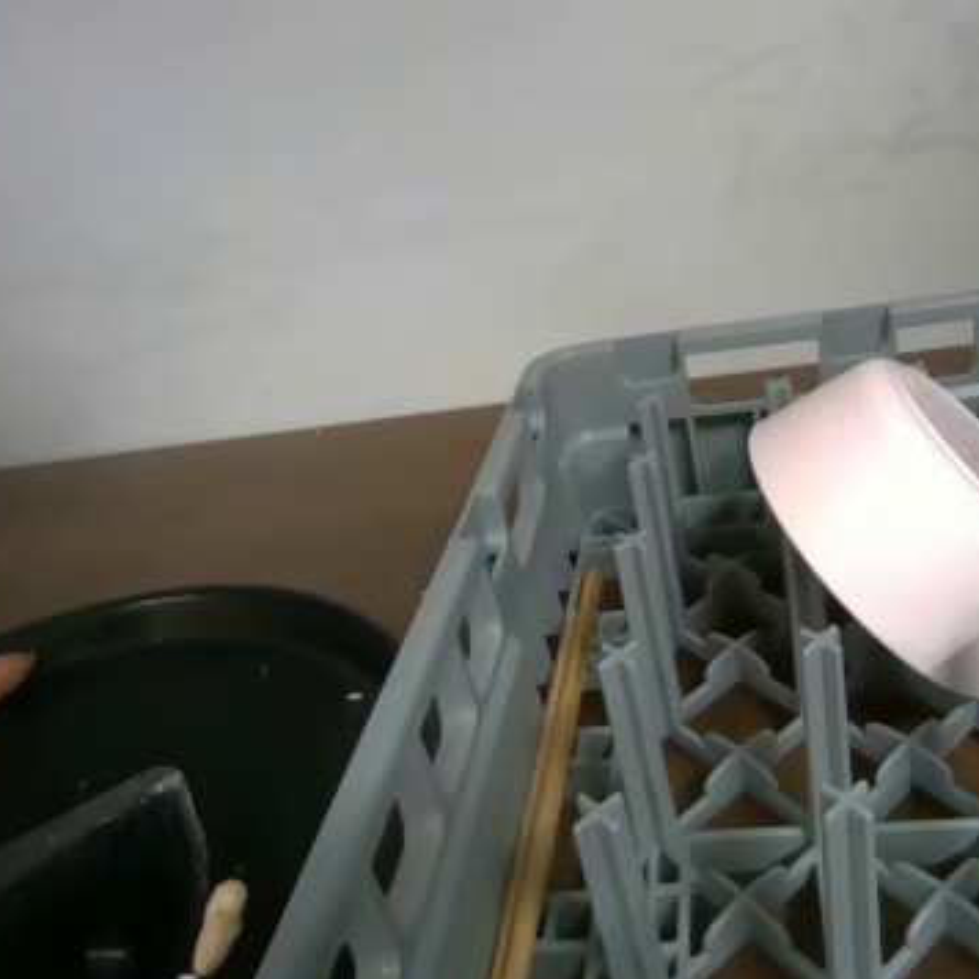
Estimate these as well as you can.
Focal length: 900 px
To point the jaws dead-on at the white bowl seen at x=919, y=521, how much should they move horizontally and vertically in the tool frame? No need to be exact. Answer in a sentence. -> In the gripper's frame, pointing the fingers straight at the white bowl seen at x=919, y=521 calls for a shift of 0.09 meters right and 0.04 meters down.
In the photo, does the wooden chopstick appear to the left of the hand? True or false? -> true
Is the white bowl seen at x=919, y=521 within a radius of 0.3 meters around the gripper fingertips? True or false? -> true
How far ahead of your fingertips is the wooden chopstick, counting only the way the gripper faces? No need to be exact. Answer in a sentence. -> The forward offset of the wooden chopstick from the gripper's fingertips along the approach axis is 0.13 meters.
